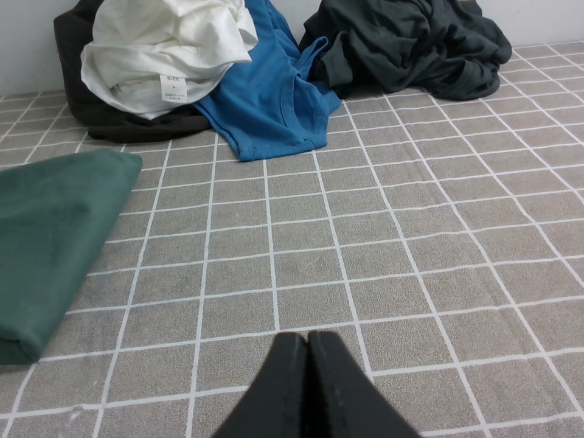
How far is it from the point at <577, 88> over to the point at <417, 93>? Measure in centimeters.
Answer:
17.8 cm
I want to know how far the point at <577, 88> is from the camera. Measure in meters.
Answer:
0.639 m
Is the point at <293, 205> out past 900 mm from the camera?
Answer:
No
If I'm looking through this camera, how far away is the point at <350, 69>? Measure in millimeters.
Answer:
626 mm
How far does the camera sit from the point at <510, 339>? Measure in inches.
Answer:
12.9 in
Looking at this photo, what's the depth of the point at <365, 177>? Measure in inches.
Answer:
19.7 in
